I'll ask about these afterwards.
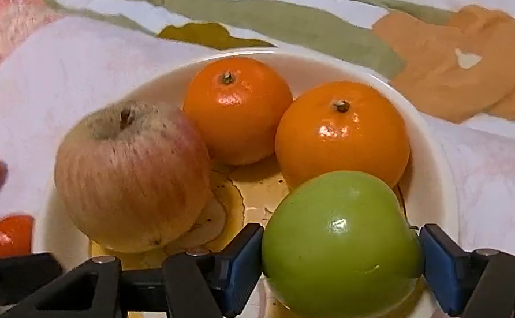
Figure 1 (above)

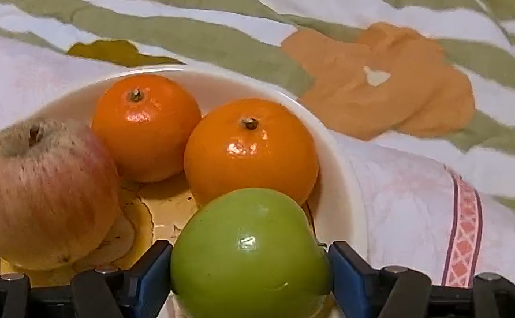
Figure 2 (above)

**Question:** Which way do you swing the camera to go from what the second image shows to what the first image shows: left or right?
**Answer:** left

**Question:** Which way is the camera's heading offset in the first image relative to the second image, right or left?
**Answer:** left

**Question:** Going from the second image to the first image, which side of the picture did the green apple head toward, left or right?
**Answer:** right

